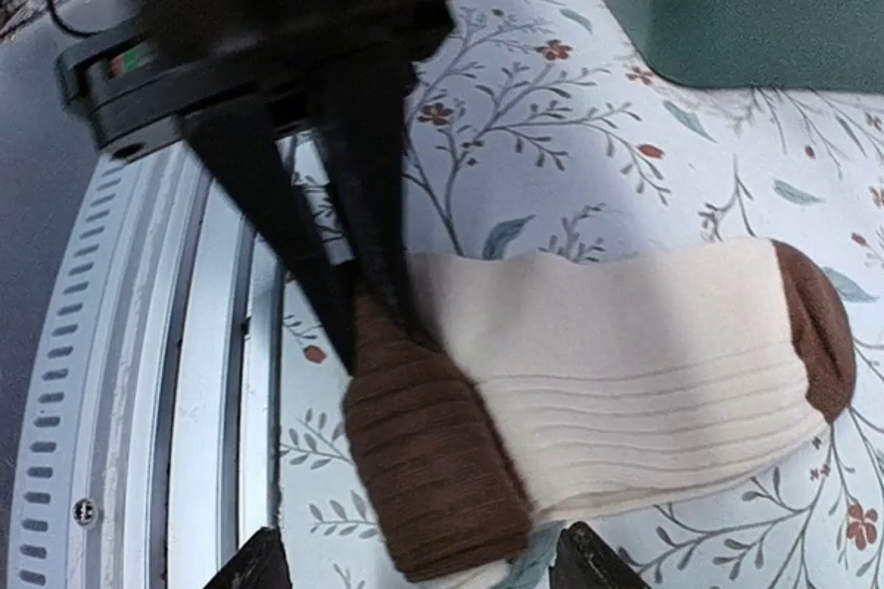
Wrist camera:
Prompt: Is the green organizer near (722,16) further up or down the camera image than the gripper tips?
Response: Up.

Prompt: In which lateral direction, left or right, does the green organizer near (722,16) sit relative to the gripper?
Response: Right.

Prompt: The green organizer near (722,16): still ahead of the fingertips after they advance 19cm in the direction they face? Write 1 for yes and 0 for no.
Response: 0

